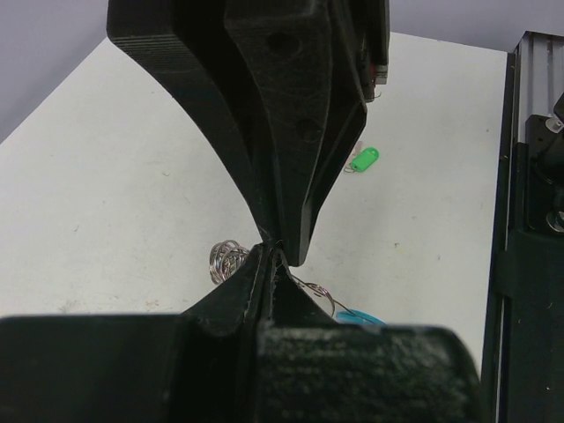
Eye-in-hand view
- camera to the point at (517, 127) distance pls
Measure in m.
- 0.500 m
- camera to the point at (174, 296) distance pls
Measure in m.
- 0.393 m
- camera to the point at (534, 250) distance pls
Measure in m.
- 0.404 m
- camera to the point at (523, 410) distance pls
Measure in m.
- 0.324 m
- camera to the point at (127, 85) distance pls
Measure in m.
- 0.578 m
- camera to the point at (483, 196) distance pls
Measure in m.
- 0.443 m
